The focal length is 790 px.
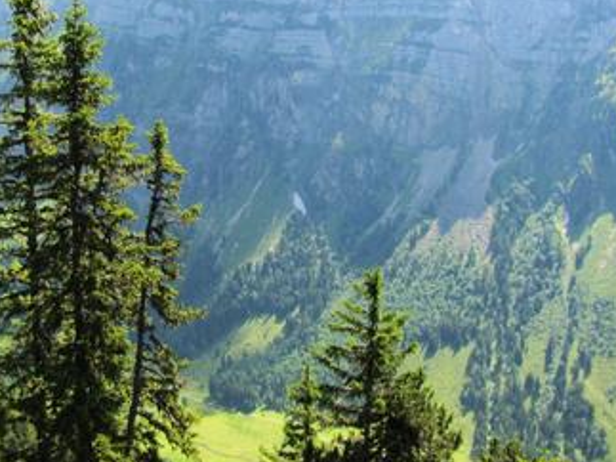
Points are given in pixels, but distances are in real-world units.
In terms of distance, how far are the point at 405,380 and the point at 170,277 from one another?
11019 millimetres

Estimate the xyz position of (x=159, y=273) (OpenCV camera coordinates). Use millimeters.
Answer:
(-4612, 1331, 24090)

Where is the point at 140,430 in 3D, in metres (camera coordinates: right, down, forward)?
(-5.88, 6.96, 27.15)

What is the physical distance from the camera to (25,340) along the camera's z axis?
24.0 metres

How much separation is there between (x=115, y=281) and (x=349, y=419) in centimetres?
1247

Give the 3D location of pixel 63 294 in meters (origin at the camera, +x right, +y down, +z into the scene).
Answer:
(-7.25, 1.90, 22.89)

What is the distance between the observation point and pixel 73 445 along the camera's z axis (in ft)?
77.8

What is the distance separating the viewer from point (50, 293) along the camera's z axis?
919 inches

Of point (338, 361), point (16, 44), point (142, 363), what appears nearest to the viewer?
point (16, 44)

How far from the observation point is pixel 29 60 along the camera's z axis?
22848 mm

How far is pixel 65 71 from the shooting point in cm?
2256

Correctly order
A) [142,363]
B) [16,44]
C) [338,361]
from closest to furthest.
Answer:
1. [16,44]
2. [142,363]
3. [338,361]

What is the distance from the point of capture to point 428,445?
31.8 m

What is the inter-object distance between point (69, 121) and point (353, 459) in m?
17.5

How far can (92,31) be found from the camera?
875 inches

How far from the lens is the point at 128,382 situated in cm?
2697

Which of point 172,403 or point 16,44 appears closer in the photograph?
point 16,44

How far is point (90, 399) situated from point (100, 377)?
0.73 meters

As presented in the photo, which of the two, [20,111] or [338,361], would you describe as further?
[338,361]

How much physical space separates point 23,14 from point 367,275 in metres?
15.3

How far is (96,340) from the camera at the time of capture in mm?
23406

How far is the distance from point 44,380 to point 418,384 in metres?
15.1

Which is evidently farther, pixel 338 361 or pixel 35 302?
pixel 338 361
